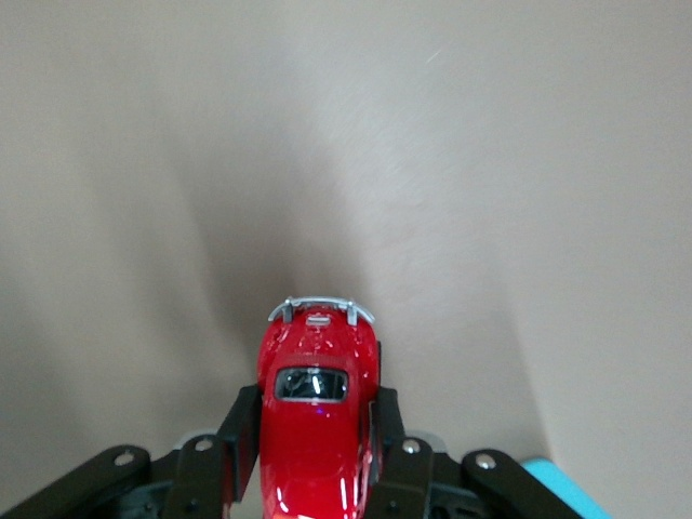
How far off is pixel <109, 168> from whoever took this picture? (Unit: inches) I'd estimate 8 inches.
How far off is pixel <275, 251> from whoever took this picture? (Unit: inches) I'd estimate 9 inches.
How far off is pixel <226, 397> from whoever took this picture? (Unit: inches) I'd estimate 9 inches.
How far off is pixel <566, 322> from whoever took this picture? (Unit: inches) I'd estimate 10 inches.
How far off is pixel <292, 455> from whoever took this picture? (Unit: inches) I'd estimate 5 inches.
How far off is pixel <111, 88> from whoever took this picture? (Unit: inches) I'd estimate 8 inches.
